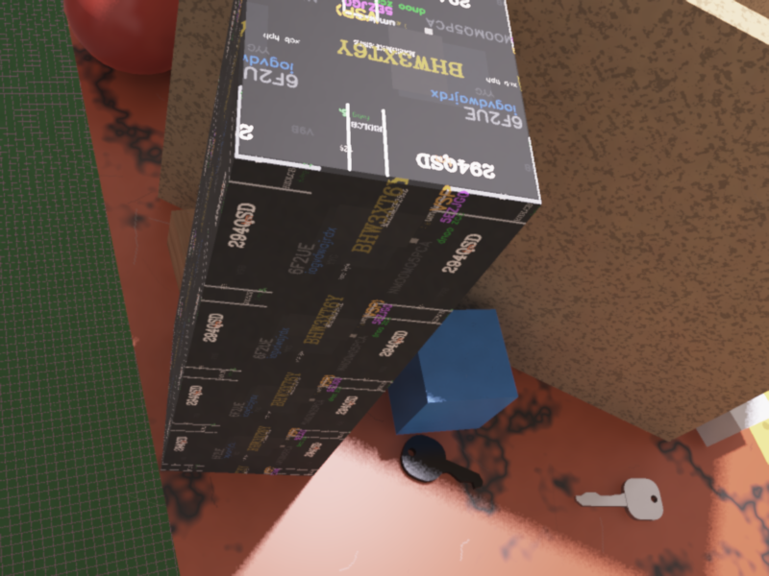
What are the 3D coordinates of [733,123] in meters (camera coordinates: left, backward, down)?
(-0.114, -0.254, -0.054)

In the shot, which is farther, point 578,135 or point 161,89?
point 161,89

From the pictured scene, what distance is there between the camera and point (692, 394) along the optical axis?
14.96 inches

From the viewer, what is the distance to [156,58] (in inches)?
15.69

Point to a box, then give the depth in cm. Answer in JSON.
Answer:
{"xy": [338, 218], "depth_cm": 17.1}

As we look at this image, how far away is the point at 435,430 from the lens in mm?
380

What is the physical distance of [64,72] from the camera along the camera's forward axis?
1305mm

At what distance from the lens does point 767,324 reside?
0.32 m

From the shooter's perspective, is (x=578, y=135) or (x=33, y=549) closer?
(x=578, y=135)

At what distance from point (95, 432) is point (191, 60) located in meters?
0.84

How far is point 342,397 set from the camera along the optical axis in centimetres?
26.7

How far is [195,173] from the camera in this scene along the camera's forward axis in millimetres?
371

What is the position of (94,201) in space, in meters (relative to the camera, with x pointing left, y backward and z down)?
(0.449, -1.208, -0.135)

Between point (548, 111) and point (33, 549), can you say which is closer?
point (548, 111)

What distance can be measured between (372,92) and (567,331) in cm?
23.1

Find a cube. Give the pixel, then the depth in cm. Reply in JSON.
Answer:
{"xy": [455, 377], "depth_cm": 34.8}

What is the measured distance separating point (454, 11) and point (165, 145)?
8.16 inches

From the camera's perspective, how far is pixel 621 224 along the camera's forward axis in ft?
1.00

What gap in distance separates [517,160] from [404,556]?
23.0 centimetres
